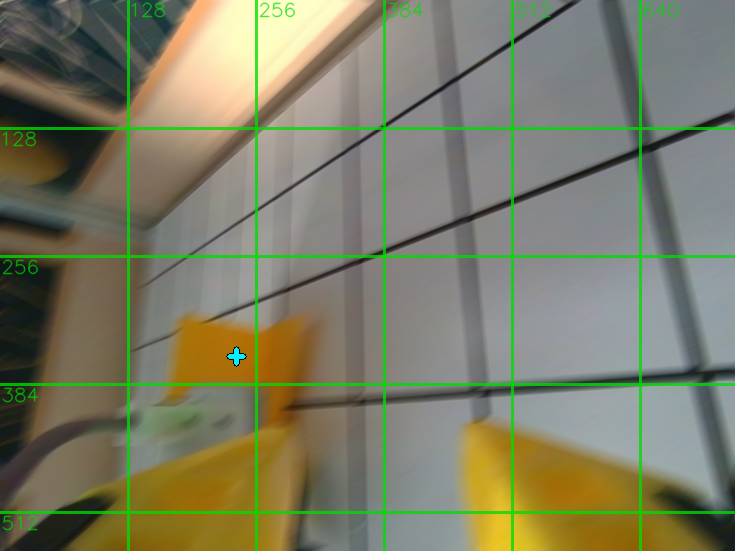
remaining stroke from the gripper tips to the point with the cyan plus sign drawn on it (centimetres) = 23.8
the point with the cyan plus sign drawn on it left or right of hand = left
